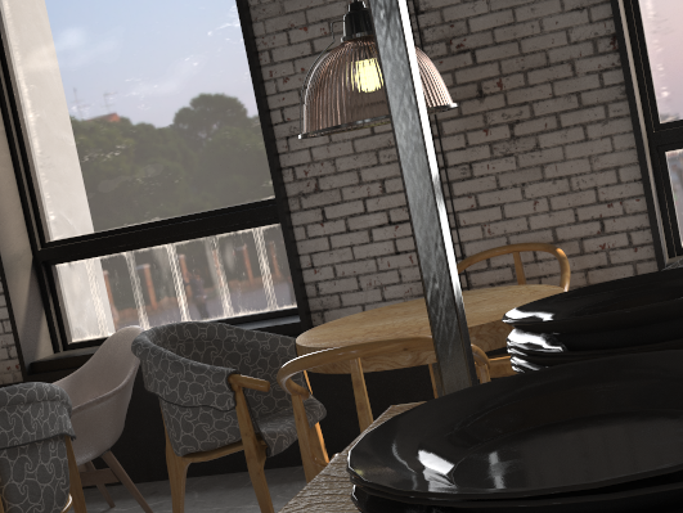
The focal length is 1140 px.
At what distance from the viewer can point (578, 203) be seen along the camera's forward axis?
194 inches

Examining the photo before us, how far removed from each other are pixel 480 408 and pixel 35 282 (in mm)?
5470

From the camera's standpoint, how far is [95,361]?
208 inches

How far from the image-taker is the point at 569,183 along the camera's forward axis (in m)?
4.92

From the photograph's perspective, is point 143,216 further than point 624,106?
Yes

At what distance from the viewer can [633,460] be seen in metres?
0.69

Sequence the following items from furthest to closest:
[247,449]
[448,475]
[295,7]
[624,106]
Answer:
1. [295,7]
2. [624,106]
3. [247,449]
4. [448,475]

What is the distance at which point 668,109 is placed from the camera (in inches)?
198

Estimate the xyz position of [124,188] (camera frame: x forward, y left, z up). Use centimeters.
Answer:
(593, 113, 35)

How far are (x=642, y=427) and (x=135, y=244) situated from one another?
5304mm

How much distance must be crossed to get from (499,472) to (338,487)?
0.41 m

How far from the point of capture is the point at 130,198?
5931mm

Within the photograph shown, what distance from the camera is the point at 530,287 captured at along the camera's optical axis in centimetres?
409

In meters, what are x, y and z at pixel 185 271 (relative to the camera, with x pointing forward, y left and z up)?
(5.89, 0.80, -0.08)

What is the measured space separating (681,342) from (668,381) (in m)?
0.13

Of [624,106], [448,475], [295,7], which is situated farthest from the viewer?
[295,7]

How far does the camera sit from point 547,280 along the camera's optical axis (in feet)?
16.4

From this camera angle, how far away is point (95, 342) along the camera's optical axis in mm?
6059

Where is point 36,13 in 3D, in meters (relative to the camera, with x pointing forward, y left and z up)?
(5.96, 1.59, 1.27)

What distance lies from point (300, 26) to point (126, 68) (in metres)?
1.11

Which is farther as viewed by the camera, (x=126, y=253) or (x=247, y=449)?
(x=126, y=253)

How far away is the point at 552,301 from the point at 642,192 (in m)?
3.83

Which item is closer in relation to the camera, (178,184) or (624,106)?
(624,106)
